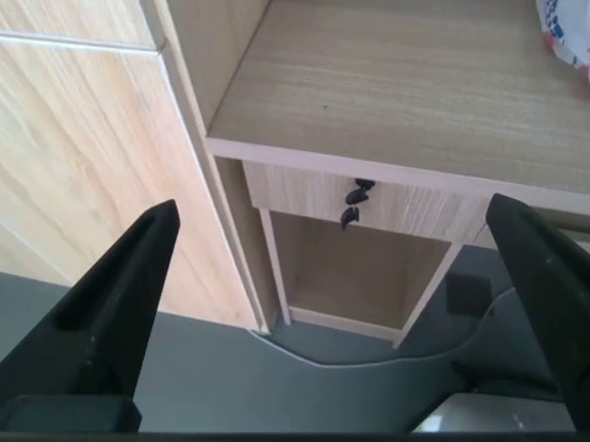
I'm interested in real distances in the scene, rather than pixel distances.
How far is pixel (288, 267) to pixel (478, 154)? Answer in a sentence.
It's about 48.3 centimeters.
Can you tell me whether pixel (478, 154) or pixel (288, 267) is closer to the camera? Tell me briefly.
Closer: pixel (478, 154)
When you look at this photo, can you tell me which of the two, pixel (411, 189) or pixel (212, 402), is positioned farther away from the camera that took it? Answer in a sentence.
Pixel (212, 402) is the more distant one.
how far is pixel (407, 205) from pixel (330, 150) in real life
Answer in a sentence.
That's roughly 12.2 centimeters.
Guess how far pixel (407, 205) is from the lens. Answer in a sentence.
It's 46.0 centimeters away.
Looking at this photo, what's the depth of pixel (330, 150)? Tell me briefly.
40.1 centimeters, roughly.
How far back from the lens is pixel (191, 68)? Answer in a sentence.
That's 36.3 centimeters.
In the actual world, pixel (191, 68) is how far from pixel (411, 189)? Tell me briefly.
~25.3 centimeters
